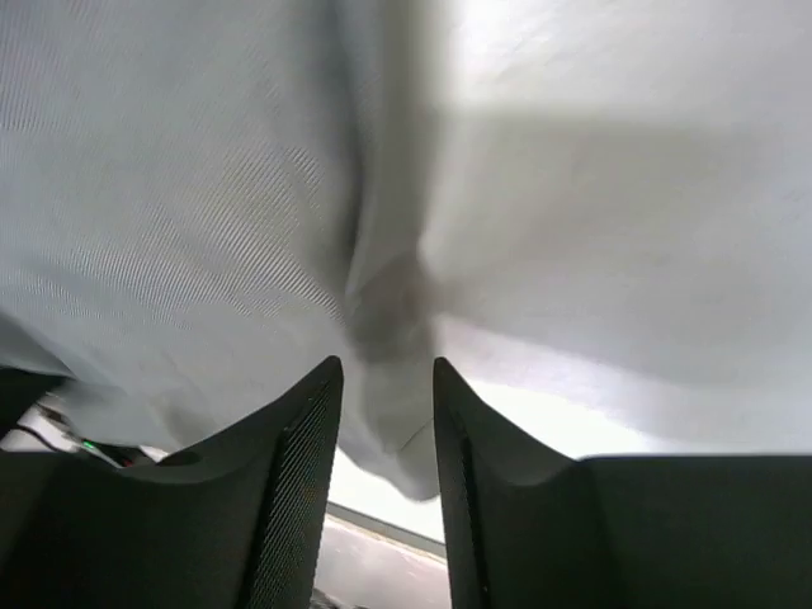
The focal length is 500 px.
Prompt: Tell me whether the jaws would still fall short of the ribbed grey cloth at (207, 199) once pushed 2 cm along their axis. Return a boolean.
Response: True

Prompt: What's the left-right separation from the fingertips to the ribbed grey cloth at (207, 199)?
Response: Left: 5.3 cm

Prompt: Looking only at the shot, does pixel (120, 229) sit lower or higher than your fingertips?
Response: Higher

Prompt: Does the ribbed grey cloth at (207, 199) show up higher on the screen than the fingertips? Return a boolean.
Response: True

